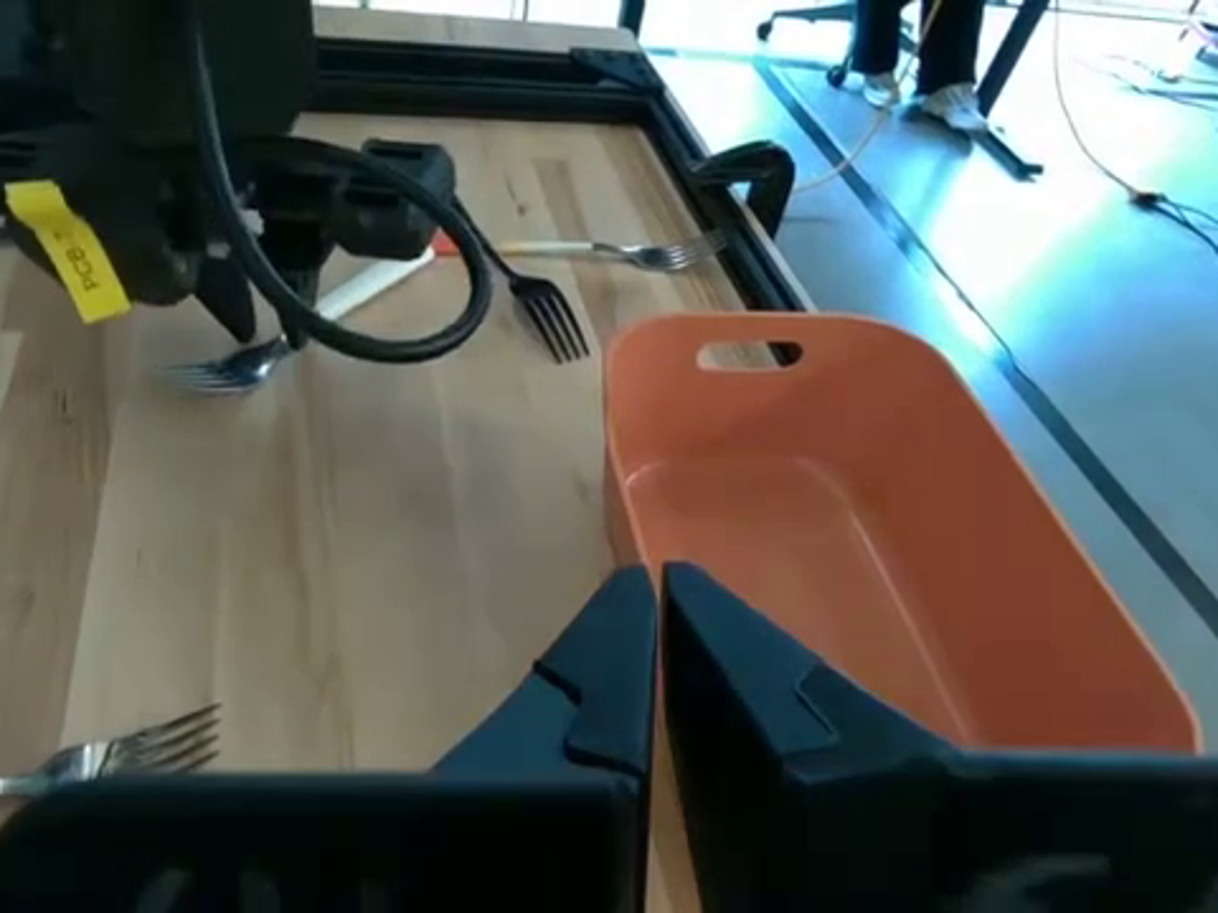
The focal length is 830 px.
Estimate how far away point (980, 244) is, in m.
2.437
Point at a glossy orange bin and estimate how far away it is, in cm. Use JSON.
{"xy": [820, 472], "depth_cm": 38.3}
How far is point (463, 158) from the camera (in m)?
0.536
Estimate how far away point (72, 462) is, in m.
0.327
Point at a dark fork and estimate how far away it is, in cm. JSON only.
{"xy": [539, 292], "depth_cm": 44.5}
